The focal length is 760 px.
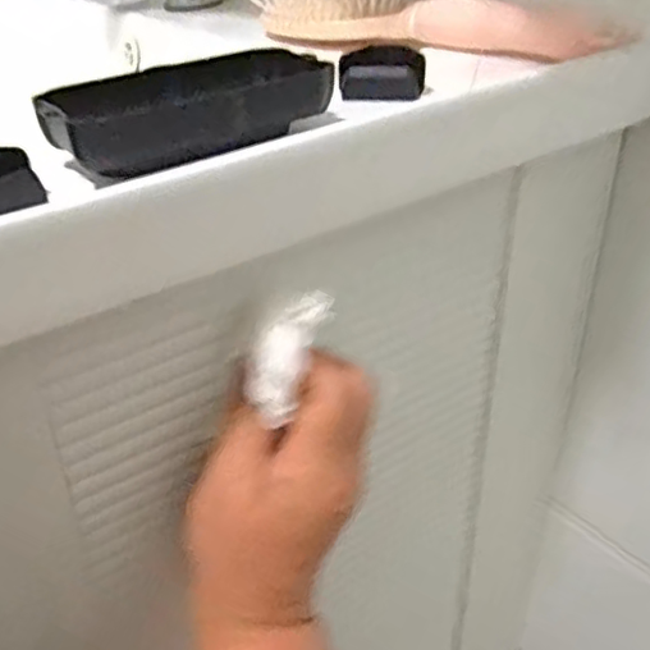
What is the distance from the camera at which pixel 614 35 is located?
14.77 inches

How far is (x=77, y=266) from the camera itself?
23.6 cm

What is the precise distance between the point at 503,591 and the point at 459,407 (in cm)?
20.2

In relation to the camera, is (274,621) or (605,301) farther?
(605,301)

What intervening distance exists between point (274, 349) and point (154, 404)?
0.06 meters

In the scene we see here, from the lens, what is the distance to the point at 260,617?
29.9 cm

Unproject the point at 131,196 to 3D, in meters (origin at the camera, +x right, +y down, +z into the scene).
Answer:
(-0.061, -0.040, 0.238)

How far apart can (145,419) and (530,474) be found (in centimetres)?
33.1

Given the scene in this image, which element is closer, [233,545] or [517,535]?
[233,545]

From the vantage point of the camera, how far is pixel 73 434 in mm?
296

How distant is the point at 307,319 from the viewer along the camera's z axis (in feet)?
0.99

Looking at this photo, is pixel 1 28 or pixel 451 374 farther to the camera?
pixel 1 28

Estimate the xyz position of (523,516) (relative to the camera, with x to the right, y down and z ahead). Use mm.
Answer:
(147, 142, 569)

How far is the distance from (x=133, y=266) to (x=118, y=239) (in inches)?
0.46

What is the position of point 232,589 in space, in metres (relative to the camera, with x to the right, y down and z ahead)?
(-0.037, 0.106, 0.301)

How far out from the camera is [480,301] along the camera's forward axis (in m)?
0.43

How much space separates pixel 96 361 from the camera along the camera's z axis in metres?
0.29

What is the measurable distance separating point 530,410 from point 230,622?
287 millimetres

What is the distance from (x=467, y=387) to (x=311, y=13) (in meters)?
0.25

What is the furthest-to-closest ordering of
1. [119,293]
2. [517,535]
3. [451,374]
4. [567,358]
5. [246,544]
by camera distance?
[517,535]
[567,358]
[451,374]
[246,544]
[119,293]

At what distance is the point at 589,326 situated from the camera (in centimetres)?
49.4

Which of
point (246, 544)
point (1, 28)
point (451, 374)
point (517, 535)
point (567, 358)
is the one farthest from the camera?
point (1, 28)

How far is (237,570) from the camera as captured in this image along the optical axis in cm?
30.0
